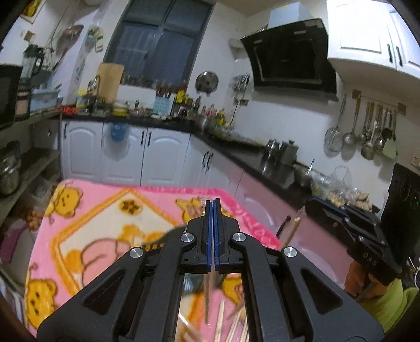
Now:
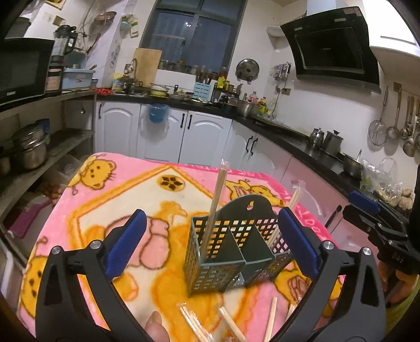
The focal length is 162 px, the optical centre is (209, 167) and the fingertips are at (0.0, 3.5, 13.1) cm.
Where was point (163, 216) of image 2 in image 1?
[125, 238]
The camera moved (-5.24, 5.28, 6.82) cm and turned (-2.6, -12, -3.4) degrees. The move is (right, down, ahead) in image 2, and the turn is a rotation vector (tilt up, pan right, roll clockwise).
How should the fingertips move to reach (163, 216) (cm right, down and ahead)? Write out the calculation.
In image 1: (125, 238)
Lens distortion: too large to triangulate
Depth by eye ≈ 35.8 cm
Right of the camera ≈ -10.9 cm
Down from the camera ≈ 11.4 cm
Offset = (right, down, depth) - fingertips = (-10.9, 11.4, 35.8) - (0.0, 3.5, 13.1) = (-10.9, 7.9, 22.7) cm
Between the fingers? no
